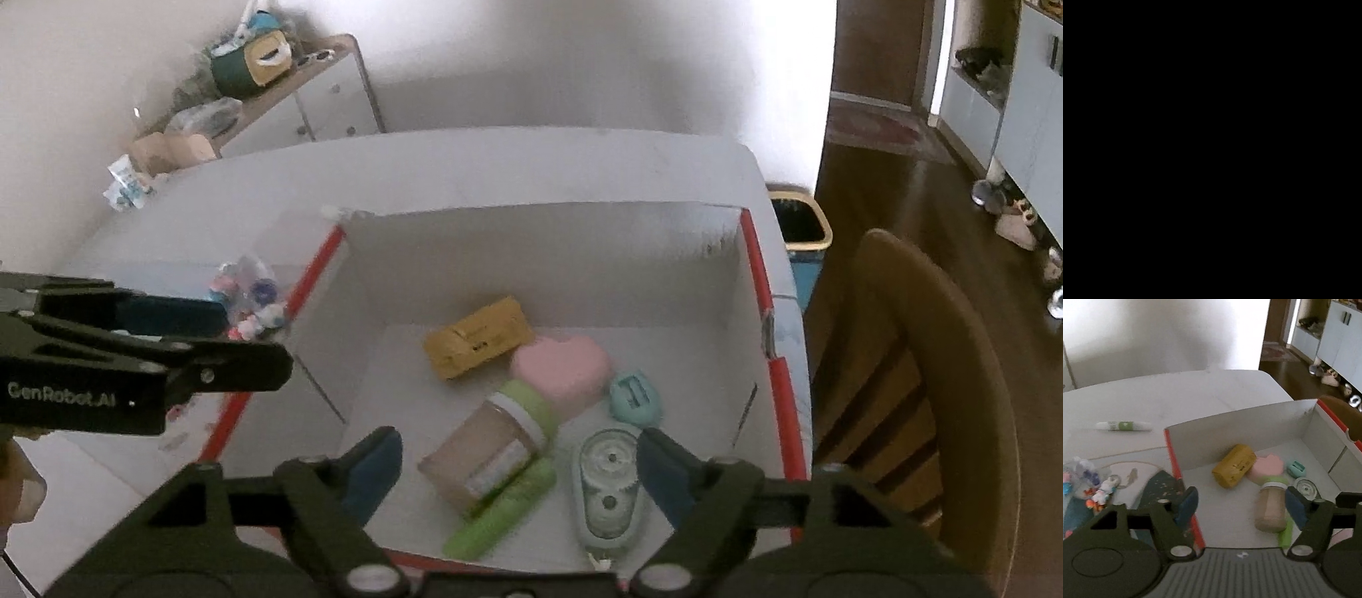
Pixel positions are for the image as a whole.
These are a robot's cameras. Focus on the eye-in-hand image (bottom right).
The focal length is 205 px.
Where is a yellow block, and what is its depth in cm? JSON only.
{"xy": [1233, 470], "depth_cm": 31.5}
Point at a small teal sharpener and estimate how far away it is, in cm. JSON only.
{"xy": [1295, 468], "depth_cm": 35.2}
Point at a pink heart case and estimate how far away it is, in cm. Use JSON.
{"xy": [1267, 467], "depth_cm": 34.5}
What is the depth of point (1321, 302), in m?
2.24
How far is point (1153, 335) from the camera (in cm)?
98.7
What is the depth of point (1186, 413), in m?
0.45
